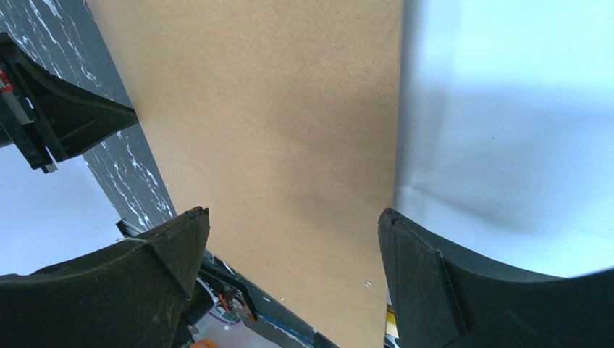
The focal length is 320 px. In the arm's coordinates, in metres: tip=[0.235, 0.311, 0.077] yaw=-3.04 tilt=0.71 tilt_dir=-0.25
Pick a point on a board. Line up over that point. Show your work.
Board: pixel (275, 109)
Where the gripper would land: (347, 166)
Offset right in the picture ≈ -0.053 m
Offset up in the picture ≈ 0.021 m
Picture right, in the arm's axes = (cos(yaw), sin(yaw)) = (cos(-3.04), sin(-3.04)) = (-0.995, -0.101)
Picture up, in the arm's axes = (-sin(yaw), cos(yaw)) = (0.101, -0.995)
Move = offset right × picture right + offset up × picture up = -0.053 × (-0.995, -0.101) + 0.021 × (0.101, -0.995) = (0.055, -0.016) m
New position = tip + move = (0.235, 0.311) + (0.055, -0.016) = (0.290, 0.295) m
Length of the move = √(0.055² + (-0.016)²) = 0.057 m
Lined up already (within 0.02 m)? 0.057 ≥ 0.02, so no
